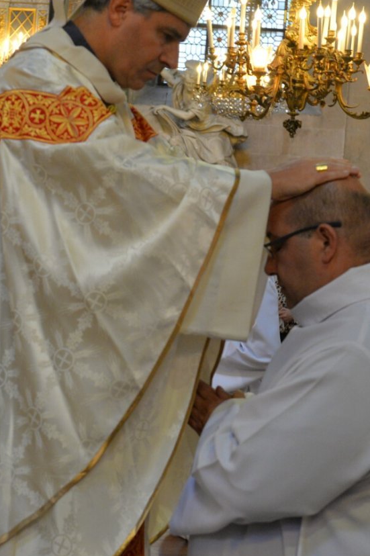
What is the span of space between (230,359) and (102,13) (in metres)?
3.18

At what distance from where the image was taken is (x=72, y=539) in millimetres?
2240

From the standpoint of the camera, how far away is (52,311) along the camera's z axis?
2.23 metres

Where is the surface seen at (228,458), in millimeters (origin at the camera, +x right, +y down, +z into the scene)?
(81, 334, 1980)

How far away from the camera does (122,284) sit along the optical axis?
2.20 metres

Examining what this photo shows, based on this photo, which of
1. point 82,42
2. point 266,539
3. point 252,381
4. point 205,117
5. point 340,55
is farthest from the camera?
point 205,117

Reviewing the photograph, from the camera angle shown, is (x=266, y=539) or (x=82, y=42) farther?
(x=82, y=42)

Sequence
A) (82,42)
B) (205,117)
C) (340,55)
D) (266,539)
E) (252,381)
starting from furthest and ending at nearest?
(205,117), (340,55), (252,381), (82,42), (266,539)

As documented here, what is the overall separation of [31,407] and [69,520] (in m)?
0.25

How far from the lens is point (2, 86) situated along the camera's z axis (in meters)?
2.36

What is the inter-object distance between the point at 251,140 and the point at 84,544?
13310 mm

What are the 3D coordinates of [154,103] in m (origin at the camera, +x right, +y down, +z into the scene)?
(-0.44, -2.52, 15.24)

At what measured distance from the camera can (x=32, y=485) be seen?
2.23 metres

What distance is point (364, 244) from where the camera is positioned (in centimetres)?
207

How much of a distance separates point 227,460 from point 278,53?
7.22m

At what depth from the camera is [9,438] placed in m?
2.25

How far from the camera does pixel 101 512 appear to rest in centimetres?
226

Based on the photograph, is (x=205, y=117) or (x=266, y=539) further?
(x=205, y=117)

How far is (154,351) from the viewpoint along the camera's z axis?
222 cm

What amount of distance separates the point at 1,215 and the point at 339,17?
13.3 metres

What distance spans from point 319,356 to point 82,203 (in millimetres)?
626

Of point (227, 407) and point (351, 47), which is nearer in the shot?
point (227, 407)

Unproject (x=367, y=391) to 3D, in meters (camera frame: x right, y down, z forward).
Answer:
(0.32, 0.20, 1.89)
